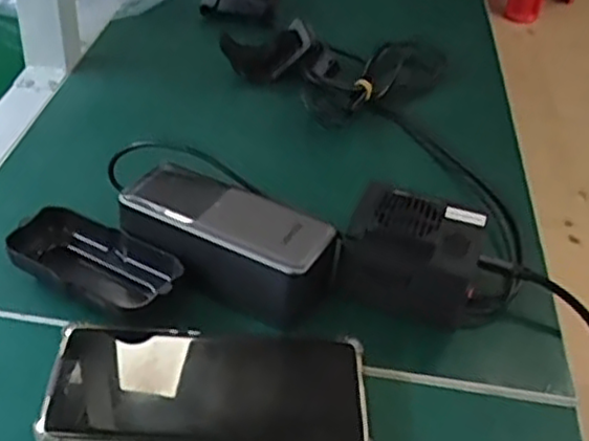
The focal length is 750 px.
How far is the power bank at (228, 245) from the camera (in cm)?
46.6
